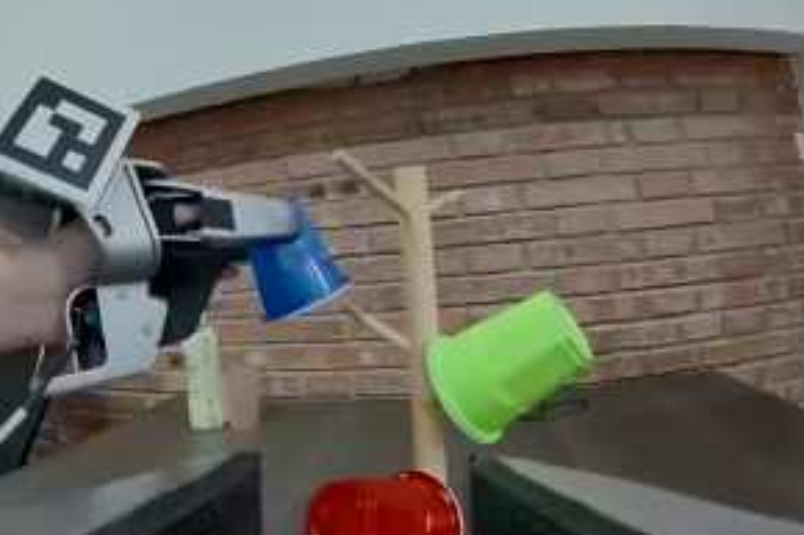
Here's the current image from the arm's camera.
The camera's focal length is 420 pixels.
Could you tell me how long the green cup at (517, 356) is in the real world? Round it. roughly 0.09 metres
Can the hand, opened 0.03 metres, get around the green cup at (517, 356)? no
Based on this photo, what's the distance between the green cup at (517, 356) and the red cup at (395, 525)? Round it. roughly 0.11 metres
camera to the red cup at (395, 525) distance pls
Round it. roughly 0.20 metres
